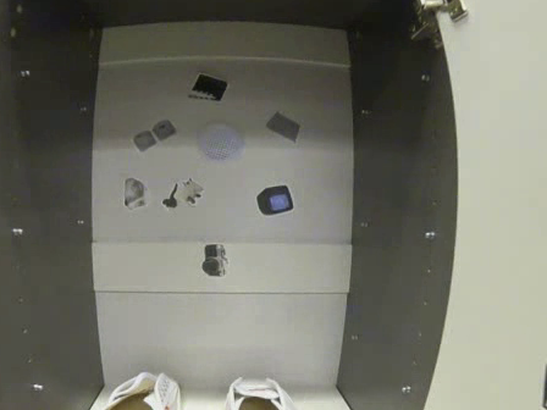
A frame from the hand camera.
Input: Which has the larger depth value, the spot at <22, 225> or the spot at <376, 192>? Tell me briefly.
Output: That's the spot at <376, 192>.
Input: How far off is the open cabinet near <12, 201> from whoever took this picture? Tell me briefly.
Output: Estimated at 27.9 cm.
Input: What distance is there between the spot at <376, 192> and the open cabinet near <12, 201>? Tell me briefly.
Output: Around 37.0 cm.
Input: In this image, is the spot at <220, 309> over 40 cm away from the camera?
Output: yes
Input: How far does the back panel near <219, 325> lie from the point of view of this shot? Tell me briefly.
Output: 50.6 cm from the camera.
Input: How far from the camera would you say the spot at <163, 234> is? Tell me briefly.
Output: The depth is 50.6 cm.
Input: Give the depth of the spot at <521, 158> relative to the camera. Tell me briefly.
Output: Close to 18.7 cm.
